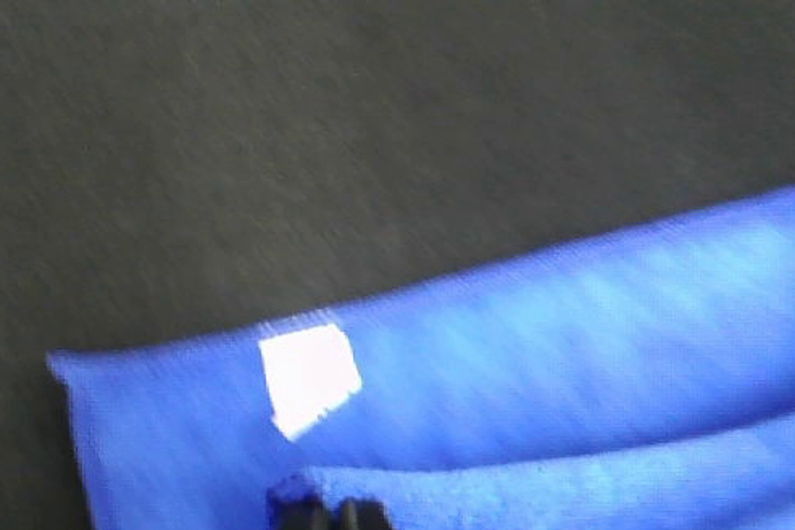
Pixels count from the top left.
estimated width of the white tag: 1.1 in
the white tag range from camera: 9.4 in
